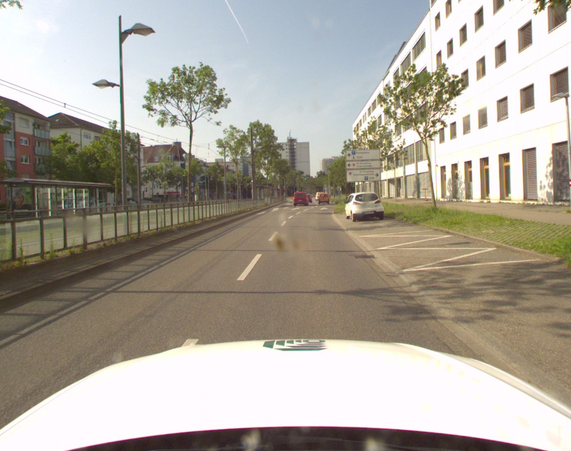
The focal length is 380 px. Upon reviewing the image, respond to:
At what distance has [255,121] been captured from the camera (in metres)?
42.6

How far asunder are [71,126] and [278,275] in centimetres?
7326

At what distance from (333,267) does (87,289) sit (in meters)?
4.67

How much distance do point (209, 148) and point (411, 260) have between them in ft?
108

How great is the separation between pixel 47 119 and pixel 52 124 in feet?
37.4

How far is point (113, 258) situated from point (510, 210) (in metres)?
16.2

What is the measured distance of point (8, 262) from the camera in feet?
21.7

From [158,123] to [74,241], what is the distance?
10034 millimetres

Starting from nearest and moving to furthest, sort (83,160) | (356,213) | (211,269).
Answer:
1. (211,269)
2. (356,213)
3. (83,160)

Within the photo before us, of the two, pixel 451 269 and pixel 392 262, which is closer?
pixel 451 269

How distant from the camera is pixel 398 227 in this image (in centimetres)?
1559

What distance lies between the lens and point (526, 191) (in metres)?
21.8

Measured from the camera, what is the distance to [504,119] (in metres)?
23.4

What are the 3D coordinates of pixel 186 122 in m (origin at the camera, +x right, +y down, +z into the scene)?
(-4.80, -4.96, 18.22)

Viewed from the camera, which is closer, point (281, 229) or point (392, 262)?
point (392, 262)

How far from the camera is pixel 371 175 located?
29844 mm

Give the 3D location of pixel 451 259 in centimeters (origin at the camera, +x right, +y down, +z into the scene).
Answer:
(357, 71, 824)

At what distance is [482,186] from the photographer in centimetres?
2718

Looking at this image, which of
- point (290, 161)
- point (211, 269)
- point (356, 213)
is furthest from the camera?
point (290, 161)

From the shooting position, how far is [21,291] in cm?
589

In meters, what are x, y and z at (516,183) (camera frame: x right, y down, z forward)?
(13.87, -2.52, 22.61)

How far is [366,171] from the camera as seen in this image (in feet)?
98.0

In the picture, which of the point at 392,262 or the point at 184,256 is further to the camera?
the point at 184,256
